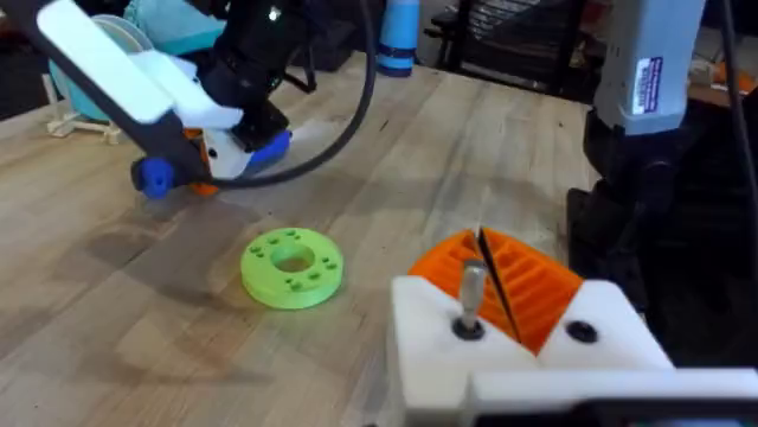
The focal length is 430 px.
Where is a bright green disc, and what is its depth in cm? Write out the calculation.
Location: (293, 266)
Edge pixels: (242, 268), (342, 268)
Span in the image = 342 − 242 = 100 px
Physical span ≈ 8.5 cm
Distance = focal length × physical span / span in the image = 430 × 8.5 / 100 = 36.5 cm
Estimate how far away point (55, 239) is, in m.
0.390
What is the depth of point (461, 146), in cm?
64.9
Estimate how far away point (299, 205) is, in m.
0.475
